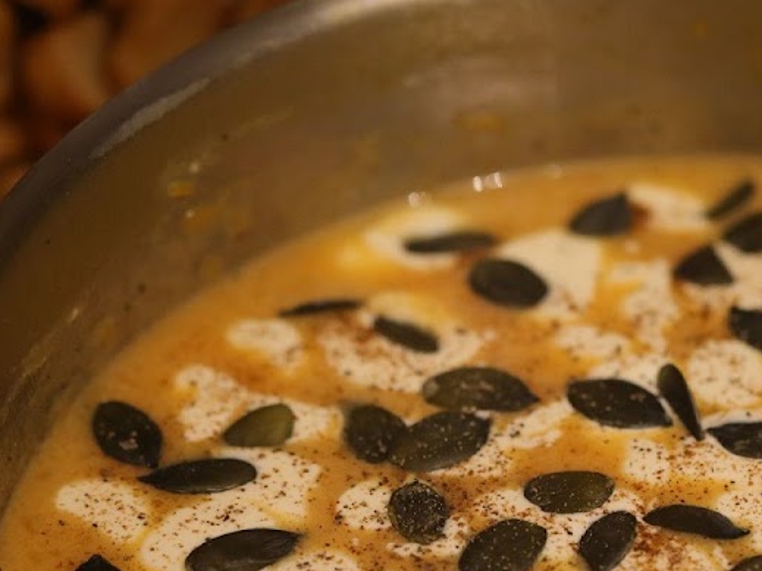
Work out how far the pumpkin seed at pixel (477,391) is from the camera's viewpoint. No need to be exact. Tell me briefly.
343 millimeters from the camera.
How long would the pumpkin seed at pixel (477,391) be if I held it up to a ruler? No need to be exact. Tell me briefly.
13 millimeters.
